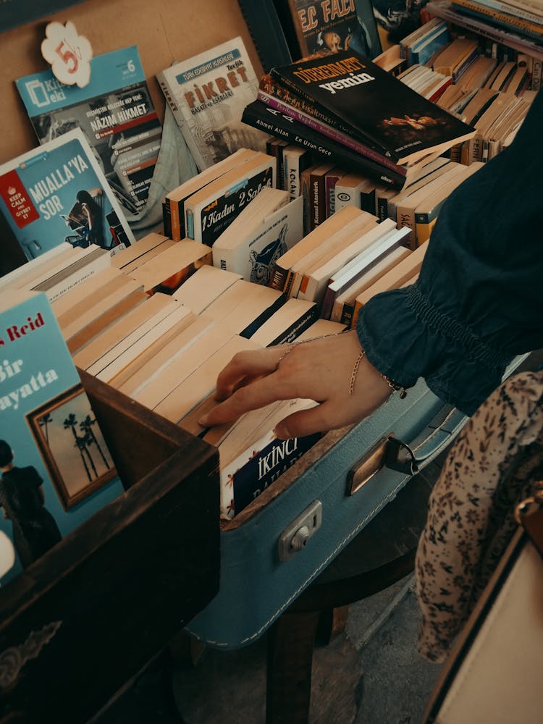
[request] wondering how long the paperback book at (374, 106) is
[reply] Maybe 8.7 in.
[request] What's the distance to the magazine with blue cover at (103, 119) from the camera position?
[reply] Its depth is about 39.5 in.
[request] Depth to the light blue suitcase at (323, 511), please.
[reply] It's 35.9 in away.
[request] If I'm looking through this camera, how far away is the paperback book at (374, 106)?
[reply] Maybe 42.7 in.
